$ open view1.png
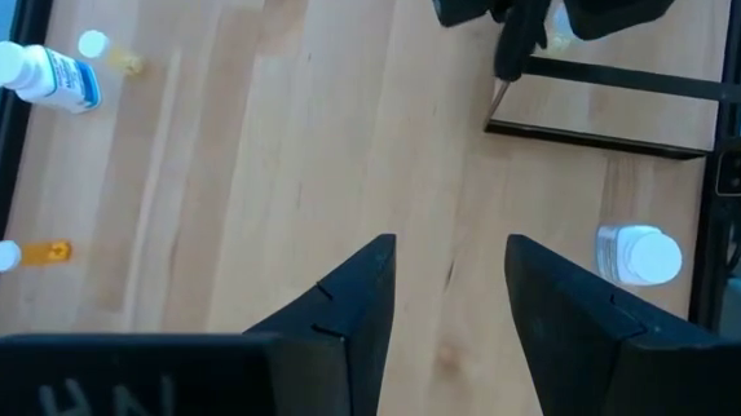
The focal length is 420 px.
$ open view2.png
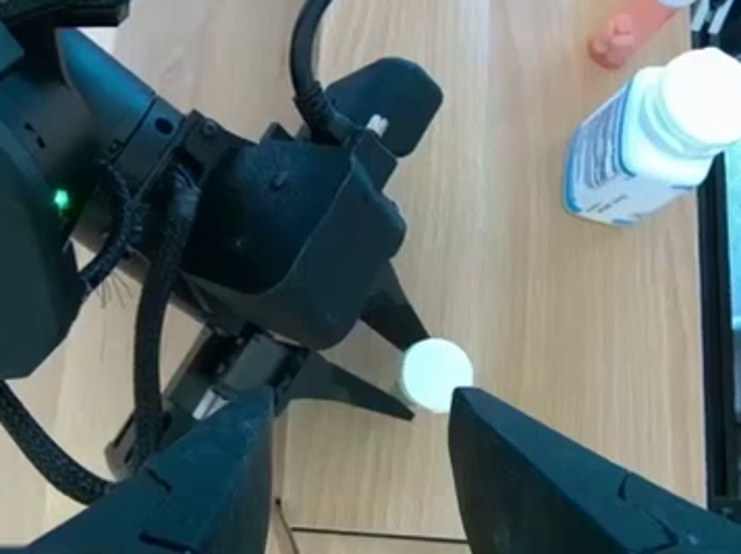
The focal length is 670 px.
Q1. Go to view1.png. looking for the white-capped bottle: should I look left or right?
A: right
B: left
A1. B

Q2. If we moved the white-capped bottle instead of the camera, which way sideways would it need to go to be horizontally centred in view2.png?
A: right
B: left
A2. B

